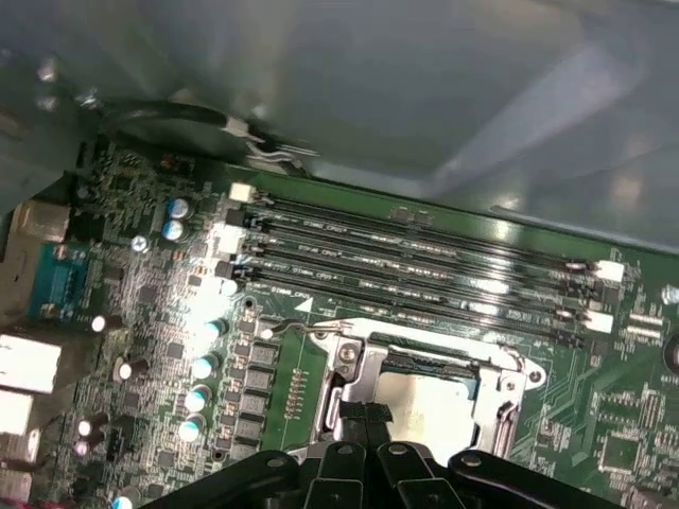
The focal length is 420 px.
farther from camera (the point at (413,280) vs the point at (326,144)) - the point at (413,280)
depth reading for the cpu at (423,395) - 7 in
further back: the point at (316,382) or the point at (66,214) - the point at (316,382)
